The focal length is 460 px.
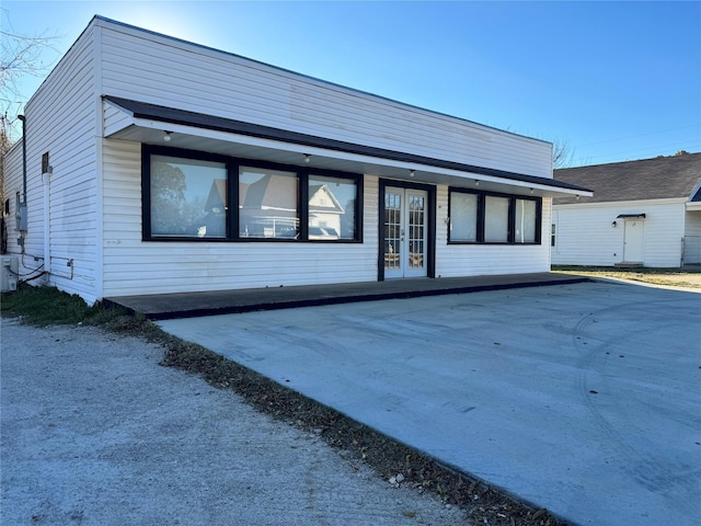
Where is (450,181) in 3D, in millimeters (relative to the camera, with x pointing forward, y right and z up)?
(11508, 2534, 2063)

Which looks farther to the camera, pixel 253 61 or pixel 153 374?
pixel 253 61

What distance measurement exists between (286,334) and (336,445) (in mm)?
2699

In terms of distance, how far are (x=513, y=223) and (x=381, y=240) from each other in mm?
5292

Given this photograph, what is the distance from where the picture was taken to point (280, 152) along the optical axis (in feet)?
26.4

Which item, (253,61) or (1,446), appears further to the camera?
(253,61)

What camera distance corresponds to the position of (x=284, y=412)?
3205 millimetres

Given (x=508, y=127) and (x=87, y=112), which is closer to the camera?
(x=87, y=112)

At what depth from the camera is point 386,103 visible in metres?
10.9

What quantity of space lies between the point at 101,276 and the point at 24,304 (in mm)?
2106

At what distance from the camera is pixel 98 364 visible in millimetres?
4336

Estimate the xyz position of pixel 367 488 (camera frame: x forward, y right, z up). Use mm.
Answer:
(2262, 84, -1118)

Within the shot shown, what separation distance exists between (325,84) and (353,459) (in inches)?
344

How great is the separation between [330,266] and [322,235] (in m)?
0.72

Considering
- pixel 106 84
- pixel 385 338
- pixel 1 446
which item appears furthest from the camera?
pixel 106 84

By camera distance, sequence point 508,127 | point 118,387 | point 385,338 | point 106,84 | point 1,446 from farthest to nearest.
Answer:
point 508,127
point 106,84
point 385,338
point 118,387
point 1,446

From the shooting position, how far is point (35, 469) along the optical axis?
7.98 feet

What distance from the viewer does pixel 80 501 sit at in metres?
2.12

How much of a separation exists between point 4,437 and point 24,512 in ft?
3.37

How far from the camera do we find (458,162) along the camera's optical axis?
12.4m

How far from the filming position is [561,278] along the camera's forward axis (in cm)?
1255

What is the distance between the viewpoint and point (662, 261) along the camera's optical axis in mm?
20578

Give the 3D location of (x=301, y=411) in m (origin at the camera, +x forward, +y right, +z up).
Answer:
(3.18, -0.34, -1.04)
